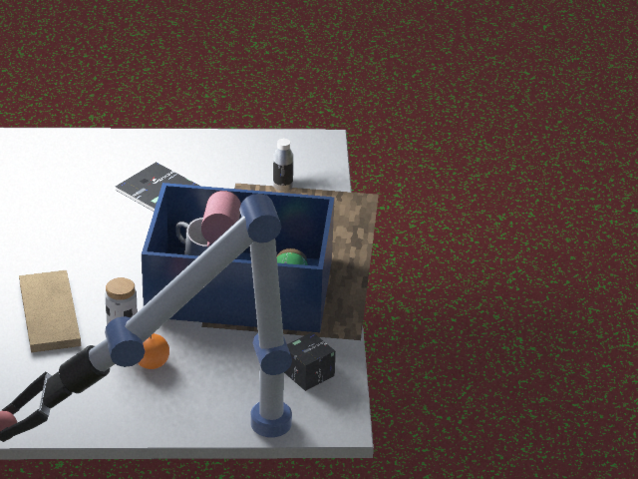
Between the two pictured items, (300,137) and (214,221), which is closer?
(214,221)

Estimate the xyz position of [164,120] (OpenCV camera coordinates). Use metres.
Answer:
(-0.501, -0.387, 5.677)

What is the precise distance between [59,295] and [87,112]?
80.04 inches

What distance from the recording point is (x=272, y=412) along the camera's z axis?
342.7 cm

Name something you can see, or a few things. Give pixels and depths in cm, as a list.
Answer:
- mug (219, 216): 366.0 cm

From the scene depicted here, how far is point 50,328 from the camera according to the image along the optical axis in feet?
12.01

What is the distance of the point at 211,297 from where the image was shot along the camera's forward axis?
3683 millimetres

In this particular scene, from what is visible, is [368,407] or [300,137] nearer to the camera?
[368,407]

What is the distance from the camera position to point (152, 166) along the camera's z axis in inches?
164.06

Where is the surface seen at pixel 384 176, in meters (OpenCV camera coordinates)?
(0.204, -0.198, 5.459)

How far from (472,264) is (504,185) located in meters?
0.43

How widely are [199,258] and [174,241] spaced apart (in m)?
0.79

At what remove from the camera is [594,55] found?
6.08 m

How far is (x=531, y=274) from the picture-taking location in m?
5.08

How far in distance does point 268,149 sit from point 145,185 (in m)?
0.34

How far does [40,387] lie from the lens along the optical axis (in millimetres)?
3293

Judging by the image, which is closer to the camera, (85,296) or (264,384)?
(264,384)

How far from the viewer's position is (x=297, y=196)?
381.4 centimetres
